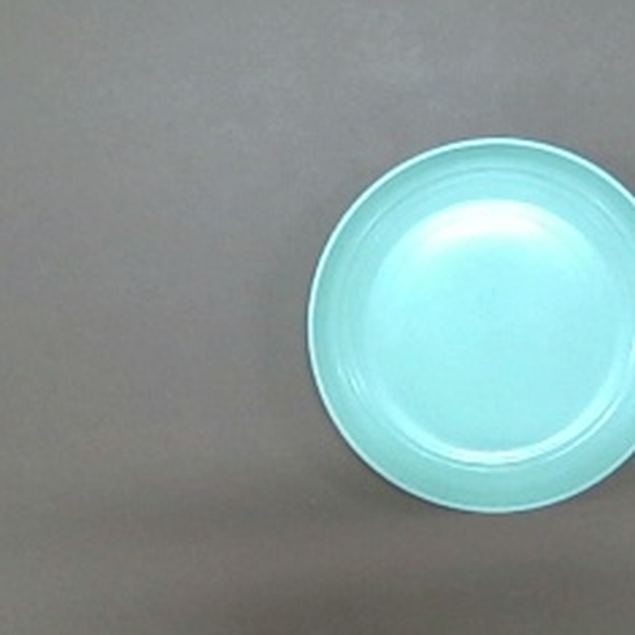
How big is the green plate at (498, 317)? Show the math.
Actual size ≈ 19.6 cm
Opposite edges: (363, 458), (629, 192)
Apparent size = √((629 − 363)² + (458 − 192)²) = 376 px
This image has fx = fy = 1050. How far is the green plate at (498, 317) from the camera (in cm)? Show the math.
Distance from the camera = focal length × actual size ÷ apparent size = 1050 × 19.6 ÷ 376 = 54.7 cm
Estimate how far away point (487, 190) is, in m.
0.559
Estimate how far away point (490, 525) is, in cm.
58.7
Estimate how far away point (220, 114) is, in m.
0.567
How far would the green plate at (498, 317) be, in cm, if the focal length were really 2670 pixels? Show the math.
Distance from the camera = focal length × actual size ÷ apparent size = 2670 × 19.6 ÷ 376 = 139.2 cm
